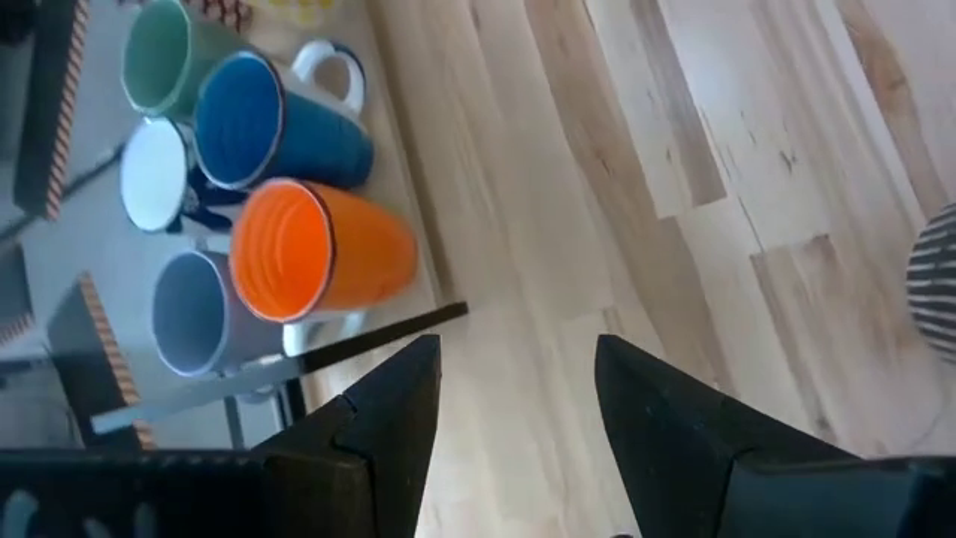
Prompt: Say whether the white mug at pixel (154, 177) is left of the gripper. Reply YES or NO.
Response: YES

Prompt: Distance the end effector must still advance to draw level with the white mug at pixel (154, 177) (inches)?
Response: about 9 in

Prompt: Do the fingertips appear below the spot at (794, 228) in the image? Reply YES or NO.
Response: YES

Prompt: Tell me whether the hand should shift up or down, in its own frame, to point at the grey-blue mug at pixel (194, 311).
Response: down

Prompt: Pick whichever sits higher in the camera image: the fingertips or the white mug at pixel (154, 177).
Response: the white mug at pixel (154, 177)

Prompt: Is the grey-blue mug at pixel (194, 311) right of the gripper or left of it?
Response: left

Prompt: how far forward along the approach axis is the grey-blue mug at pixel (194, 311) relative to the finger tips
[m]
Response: about 0.23 m

